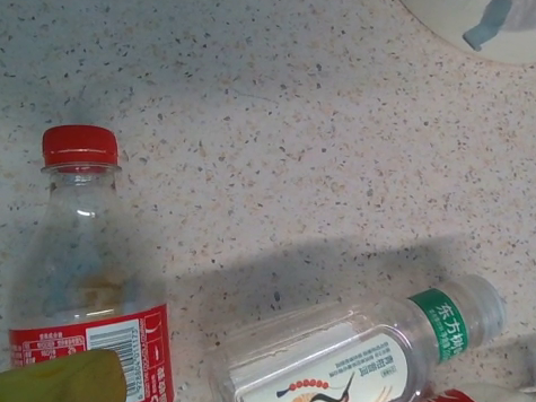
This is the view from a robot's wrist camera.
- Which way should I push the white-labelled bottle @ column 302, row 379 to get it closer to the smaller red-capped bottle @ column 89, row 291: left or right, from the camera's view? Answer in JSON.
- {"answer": "left"}
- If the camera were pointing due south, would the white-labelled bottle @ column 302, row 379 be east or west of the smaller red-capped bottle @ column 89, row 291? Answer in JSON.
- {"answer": "west"}
